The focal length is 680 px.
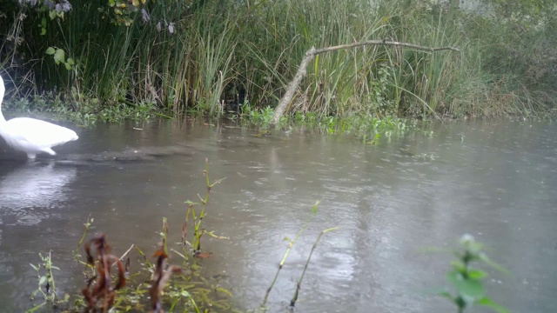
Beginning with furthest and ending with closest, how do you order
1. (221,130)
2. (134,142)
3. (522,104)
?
(522,104) → (221,130) → (134,142)

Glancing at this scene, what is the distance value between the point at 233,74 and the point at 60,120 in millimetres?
2561

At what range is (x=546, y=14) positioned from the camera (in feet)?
42.3

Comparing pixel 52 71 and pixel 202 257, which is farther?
pixel 52 71

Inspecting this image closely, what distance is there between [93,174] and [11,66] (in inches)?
130

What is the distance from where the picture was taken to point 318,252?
2838 mm

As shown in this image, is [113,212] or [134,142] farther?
[134,142]

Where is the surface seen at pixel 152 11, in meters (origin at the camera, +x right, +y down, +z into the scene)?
(-1.34, -1.55, 7.27)

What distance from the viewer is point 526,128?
9211 millimetres

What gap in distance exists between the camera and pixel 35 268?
2.29 meters

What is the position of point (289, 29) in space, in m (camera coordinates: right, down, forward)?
(0.13, -1.53, 8.17)

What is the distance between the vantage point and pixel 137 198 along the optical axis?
3545 mm

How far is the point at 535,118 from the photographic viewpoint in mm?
11125

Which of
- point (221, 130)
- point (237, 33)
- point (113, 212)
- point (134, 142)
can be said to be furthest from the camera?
point (237, 33)

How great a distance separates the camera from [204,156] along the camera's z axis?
4.89m

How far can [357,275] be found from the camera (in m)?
2.61

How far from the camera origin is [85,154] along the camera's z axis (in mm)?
4707

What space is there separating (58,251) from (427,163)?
319 centimetres

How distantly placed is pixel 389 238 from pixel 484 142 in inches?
164

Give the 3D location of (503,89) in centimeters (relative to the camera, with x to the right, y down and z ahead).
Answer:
(377, -112, 1141)

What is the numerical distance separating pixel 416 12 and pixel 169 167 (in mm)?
6341

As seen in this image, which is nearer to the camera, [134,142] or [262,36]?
[134,142]

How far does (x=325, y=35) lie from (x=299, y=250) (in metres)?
5.39
